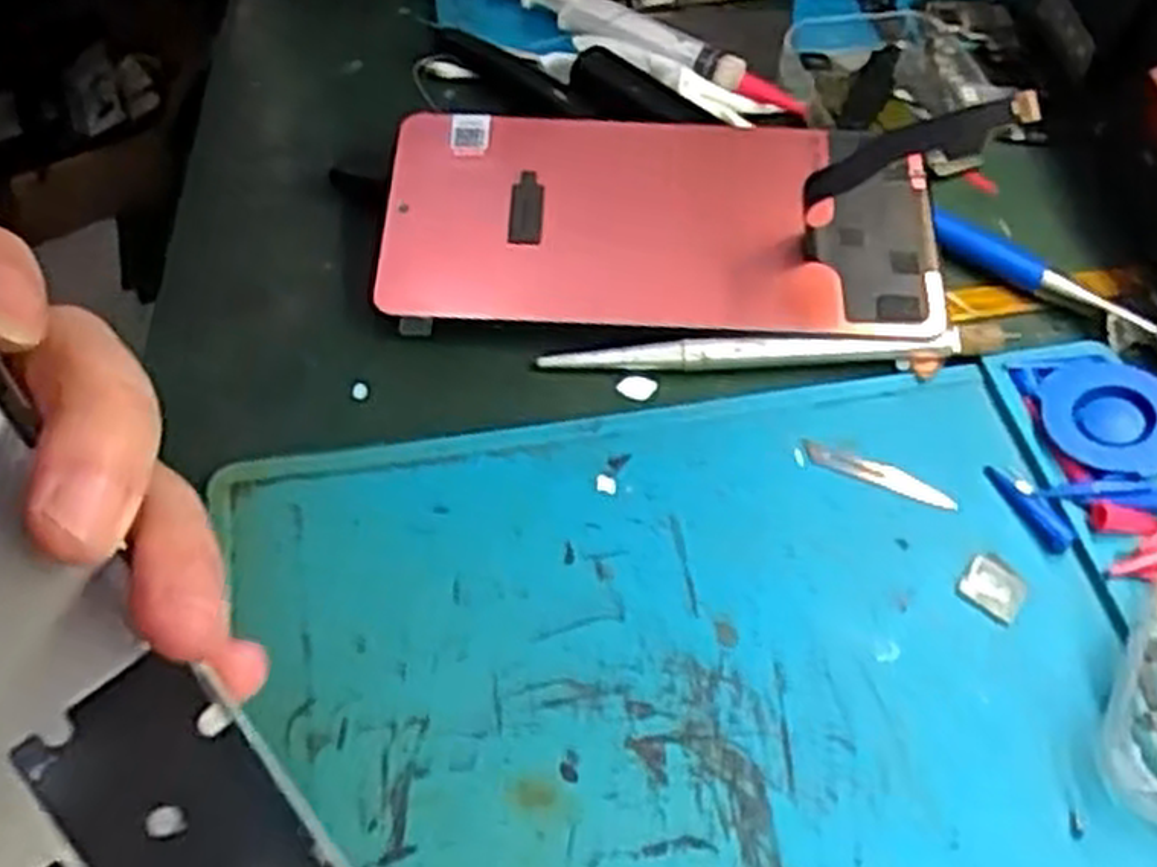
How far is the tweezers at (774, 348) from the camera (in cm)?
31.5
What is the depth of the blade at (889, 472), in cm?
29.5
